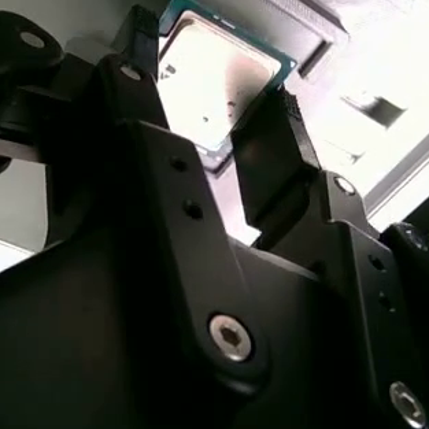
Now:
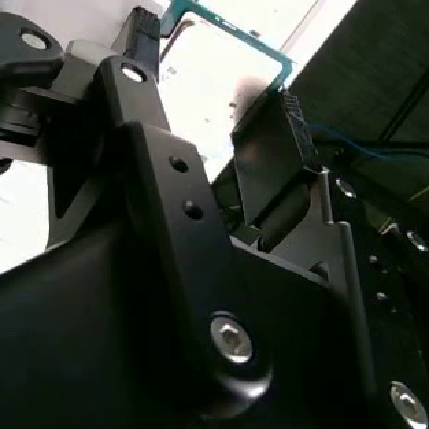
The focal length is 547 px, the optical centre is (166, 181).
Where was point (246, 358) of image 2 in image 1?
on the gripper
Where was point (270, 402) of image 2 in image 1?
on the gripper
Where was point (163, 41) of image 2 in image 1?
moved
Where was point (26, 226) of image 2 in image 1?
out of view
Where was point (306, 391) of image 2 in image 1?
on the gripper
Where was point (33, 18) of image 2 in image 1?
out of view
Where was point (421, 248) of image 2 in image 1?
on the gripper
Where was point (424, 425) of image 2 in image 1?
on the gripper
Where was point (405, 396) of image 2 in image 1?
on the gripper
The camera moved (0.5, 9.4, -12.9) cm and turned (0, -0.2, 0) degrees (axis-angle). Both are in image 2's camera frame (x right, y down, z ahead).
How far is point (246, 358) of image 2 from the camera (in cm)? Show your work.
Same point in image 1: it moves with the camera, so can't triangulate
Depth by eye ≈ 6.6 cm
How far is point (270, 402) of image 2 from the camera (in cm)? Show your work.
Same point in image 1: it moves with the camera, so can't triangulate
Depth by eye ≈ 7.2 cm
